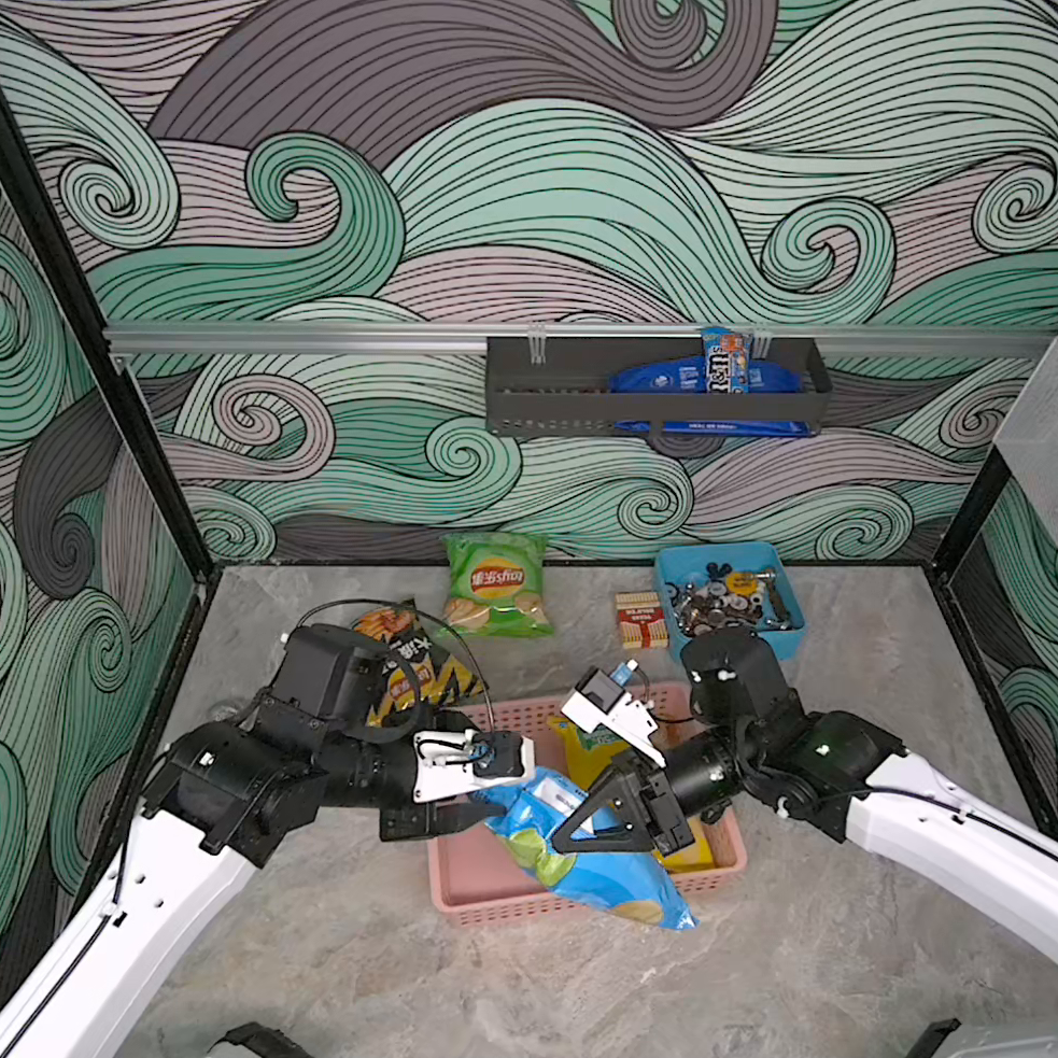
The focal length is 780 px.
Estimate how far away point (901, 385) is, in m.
1.038
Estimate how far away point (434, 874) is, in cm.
82.5
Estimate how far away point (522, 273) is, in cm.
91.9
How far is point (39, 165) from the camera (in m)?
0.838
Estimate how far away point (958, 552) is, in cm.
122.5
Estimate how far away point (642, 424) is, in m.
0.912
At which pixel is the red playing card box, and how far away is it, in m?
(643, 625), 1.135 m
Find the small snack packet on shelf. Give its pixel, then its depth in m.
(727, 350), 0.924 m
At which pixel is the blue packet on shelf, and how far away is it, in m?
(672, 375), 0.949 m
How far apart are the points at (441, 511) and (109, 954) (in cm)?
86.7
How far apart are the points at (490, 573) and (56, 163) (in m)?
0.678
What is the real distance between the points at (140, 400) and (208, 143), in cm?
35.9
